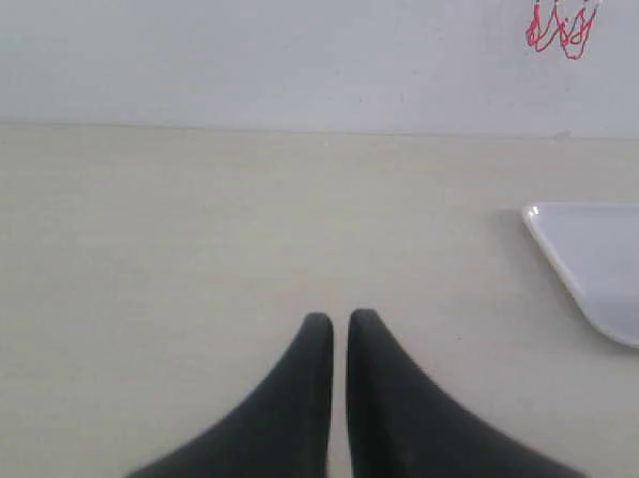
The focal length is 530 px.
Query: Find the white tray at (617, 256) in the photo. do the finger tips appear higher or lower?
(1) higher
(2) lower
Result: (2) lower
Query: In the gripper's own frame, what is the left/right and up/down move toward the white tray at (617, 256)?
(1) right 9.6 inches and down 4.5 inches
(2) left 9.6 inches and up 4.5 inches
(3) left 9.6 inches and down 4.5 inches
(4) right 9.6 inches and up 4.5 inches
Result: (1) right 9.6 inches and down 4.5 inches
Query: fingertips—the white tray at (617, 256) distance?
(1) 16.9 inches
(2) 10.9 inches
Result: (1) 16.9 inches
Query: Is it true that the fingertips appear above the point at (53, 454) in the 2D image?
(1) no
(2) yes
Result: (2) yes
